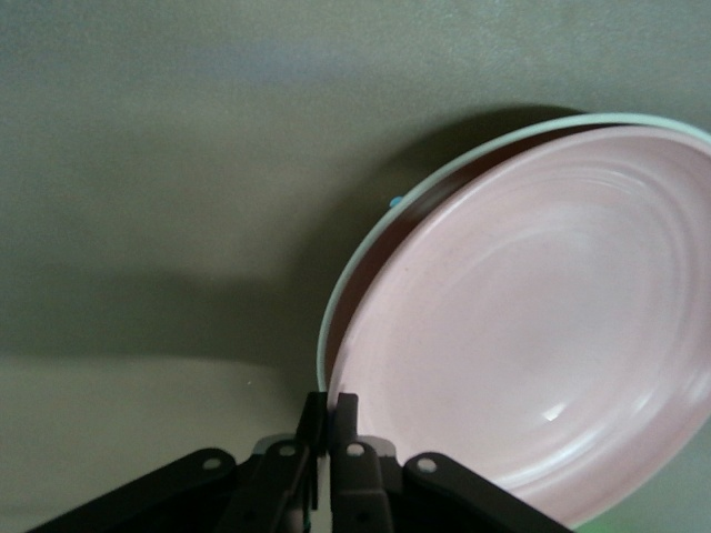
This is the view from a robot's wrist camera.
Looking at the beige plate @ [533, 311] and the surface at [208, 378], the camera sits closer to the beige plate @ [533, 311].
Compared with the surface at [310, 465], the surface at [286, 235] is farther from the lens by 2 in.
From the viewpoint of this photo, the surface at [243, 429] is 9 in away.
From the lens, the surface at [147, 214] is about 6 in away.
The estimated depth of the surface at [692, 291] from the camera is 7 in.
